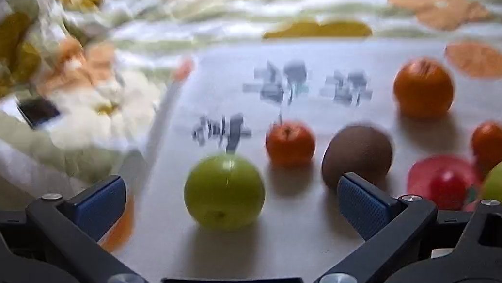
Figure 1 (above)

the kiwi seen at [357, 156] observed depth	24.0 cm
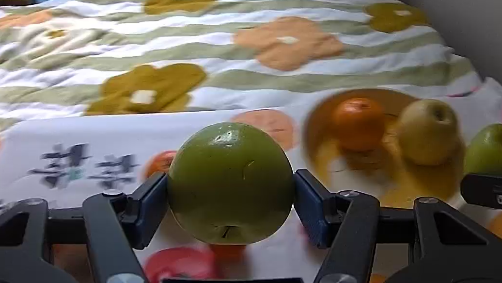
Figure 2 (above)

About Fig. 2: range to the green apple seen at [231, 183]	12.6 cm
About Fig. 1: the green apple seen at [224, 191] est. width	5.4 cm
